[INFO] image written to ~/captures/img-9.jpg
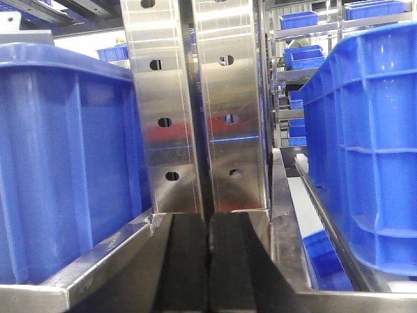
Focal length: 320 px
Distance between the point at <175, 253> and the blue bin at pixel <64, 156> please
~19.2 cm

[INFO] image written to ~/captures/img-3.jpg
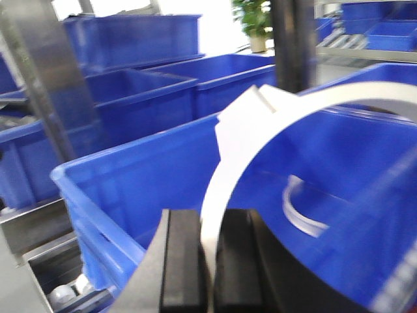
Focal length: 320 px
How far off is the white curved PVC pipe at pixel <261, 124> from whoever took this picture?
It's roughly 11.9 cm from the lens.

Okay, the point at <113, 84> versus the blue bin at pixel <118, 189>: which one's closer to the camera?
The blue bin at pixel <118, 189> is closer to the camera.

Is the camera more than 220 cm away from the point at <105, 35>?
no

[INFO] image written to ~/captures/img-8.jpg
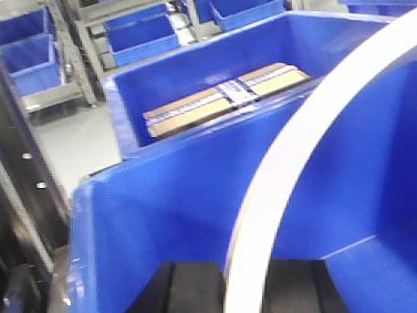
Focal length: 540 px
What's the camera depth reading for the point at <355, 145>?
49.7 cm, roughly.

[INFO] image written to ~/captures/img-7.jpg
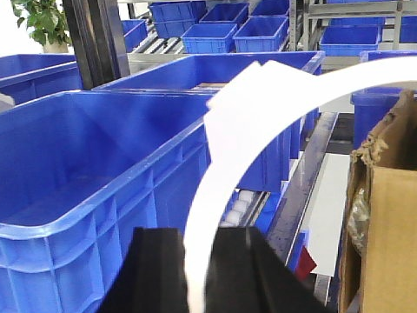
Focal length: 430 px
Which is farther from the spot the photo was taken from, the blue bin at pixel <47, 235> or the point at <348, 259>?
The point at <348, 259> is the more distant one.

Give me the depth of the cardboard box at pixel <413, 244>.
Looks like 30.2 cm.

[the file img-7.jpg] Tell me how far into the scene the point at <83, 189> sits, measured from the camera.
The depth is 70.3 cm.

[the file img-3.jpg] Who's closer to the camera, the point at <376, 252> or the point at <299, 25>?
Going with the point at <376, 252>.

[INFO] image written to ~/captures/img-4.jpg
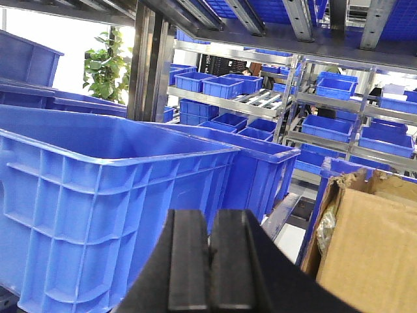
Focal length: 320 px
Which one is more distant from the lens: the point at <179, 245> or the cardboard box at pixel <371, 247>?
That's the cardboard box at pixel <371, 247>.

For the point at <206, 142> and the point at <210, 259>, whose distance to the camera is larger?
The point at <206, 142> is further.

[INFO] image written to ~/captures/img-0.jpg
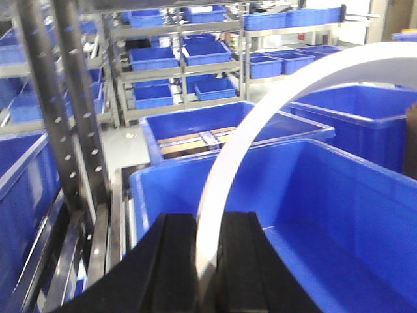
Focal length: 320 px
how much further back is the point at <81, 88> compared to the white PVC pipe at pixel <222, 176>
Just about 61.8 cm.

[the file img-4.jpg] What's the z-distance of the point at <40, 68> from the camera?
I'd estimate 117.2 cm.

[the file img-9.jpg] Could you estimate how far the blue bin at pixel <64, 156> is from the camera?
I'd estimate 25.4 cm.

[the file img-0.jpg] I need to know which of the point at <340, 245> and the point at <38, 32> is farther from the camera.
The point at <38, 32> is deeper.

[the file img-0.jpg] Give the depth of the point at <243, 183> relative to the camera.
57.0 cm, roughly.

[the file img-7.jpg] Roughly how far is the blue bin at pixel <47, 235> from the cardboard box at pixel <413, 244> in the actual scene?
~24.3 cm

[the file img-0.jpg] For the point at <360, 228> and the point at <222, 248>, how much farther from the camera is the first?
The point at <360, 228> is farther by 37.2 cm.

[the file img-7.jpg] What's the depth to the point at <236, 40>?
Approximately 219.2 cm.

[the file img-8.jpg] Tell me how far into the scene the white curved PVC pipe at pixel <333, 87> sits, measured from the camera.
Looks like 10.3 cm.

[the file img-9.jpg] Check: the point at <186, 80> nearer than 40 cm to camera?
yes

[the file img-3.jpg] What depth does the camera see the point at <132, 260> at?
24.8 cm or so.

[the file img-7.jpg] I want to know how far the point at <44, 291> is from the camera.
About 30.3 cm from the camera.

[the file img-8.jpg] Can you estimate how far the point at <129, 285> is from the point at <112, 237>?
Approximately 4.0 cm.

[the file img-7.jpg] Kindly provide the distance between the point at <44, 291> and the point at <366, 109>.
About 44.9 cm, straight-line.

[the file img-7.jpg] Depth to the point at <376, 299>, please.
It's 32.7 cm away.

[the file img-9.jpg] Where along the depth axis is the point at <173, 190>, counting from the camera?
31.3 cm.

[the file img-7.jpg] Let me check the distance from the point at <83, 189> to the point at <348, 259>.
Somewhere around 47.4 cm.

